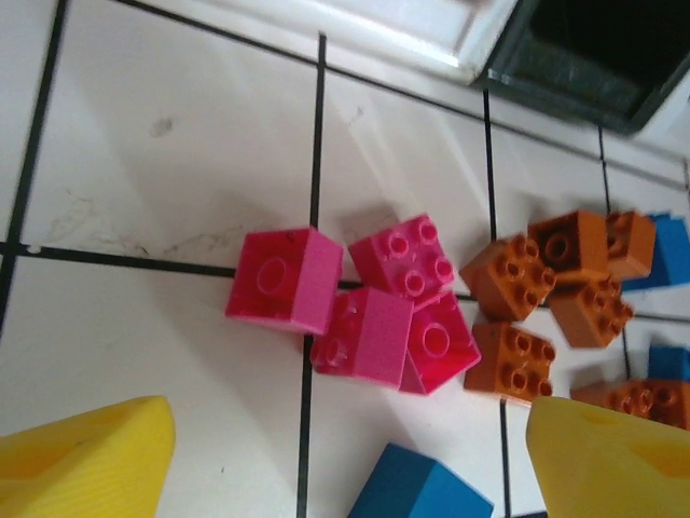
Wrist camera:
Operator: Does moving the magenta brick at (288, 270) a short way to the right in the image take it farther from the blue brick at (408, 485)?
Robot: no
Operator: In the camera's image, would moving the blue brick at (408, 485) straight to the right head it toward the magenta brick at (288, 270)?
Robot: no
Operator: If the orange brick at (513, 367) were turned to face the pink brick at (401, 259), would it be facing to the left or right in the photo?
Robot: left
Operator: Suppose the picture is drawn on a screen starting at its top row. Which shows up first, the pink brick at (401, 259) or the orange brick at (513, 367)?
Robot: the pink brick
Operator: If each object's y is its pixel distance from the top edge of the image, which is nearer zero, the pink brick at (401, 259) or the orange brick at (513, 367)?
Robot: the pink brick
